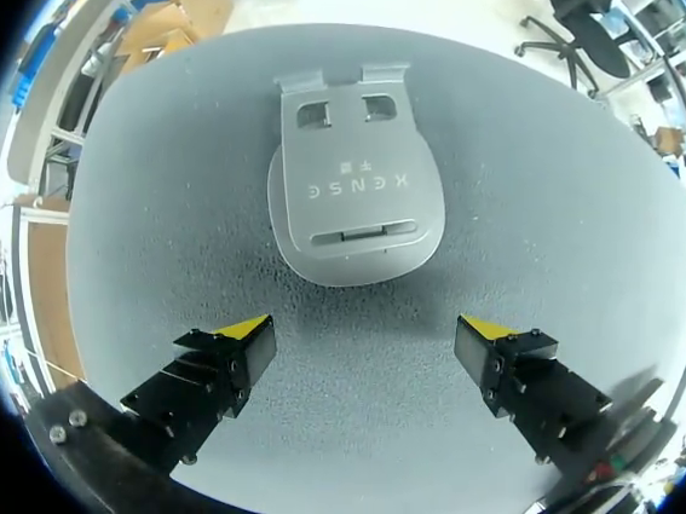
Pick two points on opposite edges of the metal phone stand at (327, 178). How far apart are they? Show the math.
Real size ~ 8.7 cm
Opposite edges: (267, 194), (432, 153)
Size in the image = sqrt((432 - 267)**2 + (194 - 153)**2) = 170 px
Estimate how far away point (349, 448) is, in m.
0.12
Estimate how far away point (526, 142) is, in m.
0.13
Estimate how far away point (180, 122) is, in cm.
12.2
